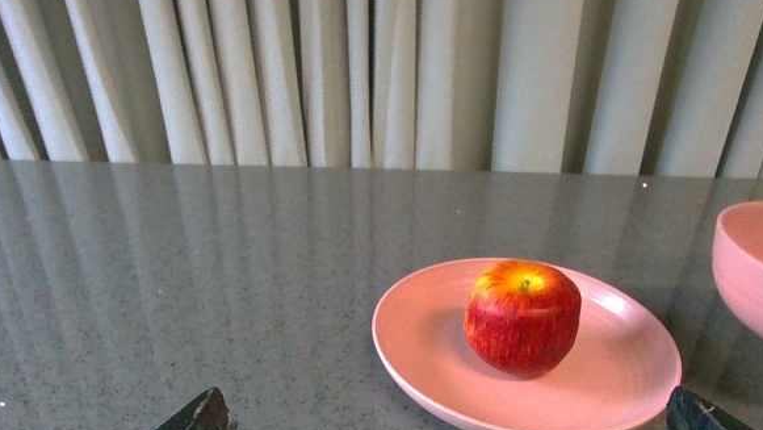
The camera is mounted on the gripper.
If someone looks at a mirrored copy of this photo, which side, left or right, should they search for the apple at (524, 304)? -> left
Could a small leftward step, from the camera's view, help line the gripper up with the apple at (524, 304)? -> no
